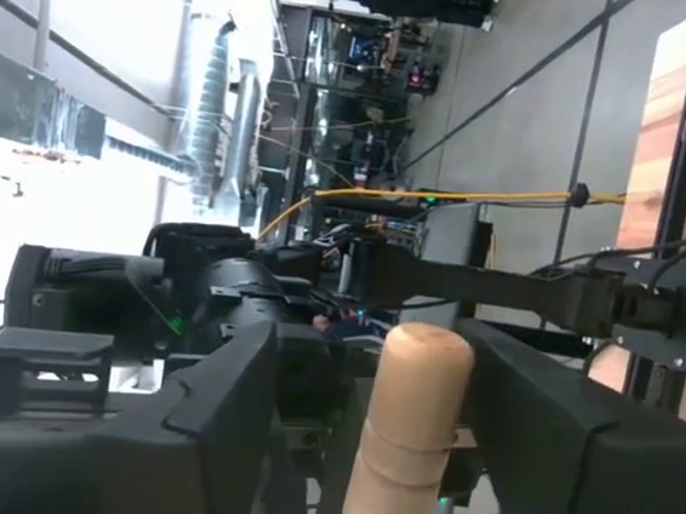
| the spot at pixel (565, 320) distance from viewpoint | 0.55 meters |
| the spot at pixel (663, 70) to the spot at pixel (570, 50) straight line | 2.66 meters |
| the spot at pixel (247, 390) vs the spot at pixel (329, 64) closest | the spot at pixel (247, 390) |
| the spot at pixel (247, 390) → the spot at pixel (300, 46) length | 6.54 meters |
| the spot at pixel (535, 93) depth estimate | 3.37 meters |
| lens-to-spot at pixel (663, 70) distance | 0.68 meters |
